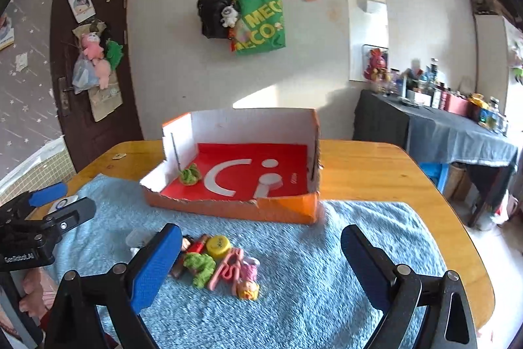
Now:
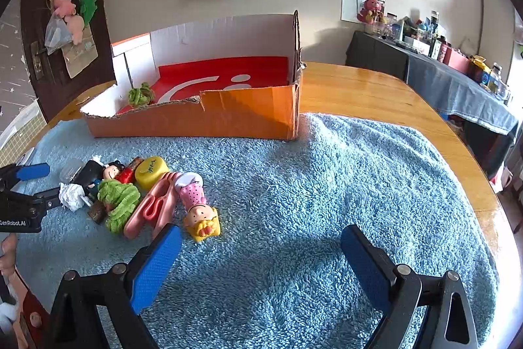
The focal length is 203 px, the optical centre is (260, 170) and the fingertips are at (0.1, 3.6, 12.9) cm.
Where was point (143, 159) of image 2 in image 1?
[210, 236]
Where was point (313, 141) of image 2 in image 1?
[327, 226]
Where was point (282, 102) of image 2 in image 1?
[309, 204]
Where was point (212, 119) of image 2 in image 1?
[260, 212]
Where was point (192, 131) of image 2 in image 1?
[243, 216]
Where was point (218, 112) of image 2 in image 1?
[265, 209]
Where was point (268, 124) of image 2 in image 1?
[298, 216]
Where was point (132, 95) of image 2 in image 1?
[184, 175]
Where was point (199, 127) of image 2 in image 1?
[248, 214]
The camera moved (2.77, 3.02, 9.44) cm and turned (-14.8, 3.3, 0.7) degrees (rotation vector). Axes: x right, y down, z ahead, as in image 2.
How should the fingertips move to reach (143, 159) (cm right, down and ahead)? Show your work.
In image 1: (210, 236)
Lens distortion: too large to triangulate
Estimated depth: about 16.3 cm
Right of the camera: about -10.6 cm
Down from the camera: about -1.0 cm
From the fingertips = (right, down, depth) - fingertips = (-10.6, -1.0, 16.3) - (0.1, 3.6, 12.9) = (-10.7, -4.6, 3.4) cm
Between the fingers? no
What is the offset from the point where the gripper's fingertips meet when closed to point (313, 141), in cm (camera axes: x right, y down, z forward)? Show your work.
In image 1: (327, 226)
Lens distortion: too large to triangulate
Estimated depth: about 17.6 cm
Right of the camera: about 4.8 cm
Down from the camera: about -2.6 cm
From the fingertips = (right, down, depth) - fingertips = (4.8, -2.6, 17.6) - (0.1, 3.6, 12.9) = (4.7, -6.2, 4.7) cm
Between the fingers? no
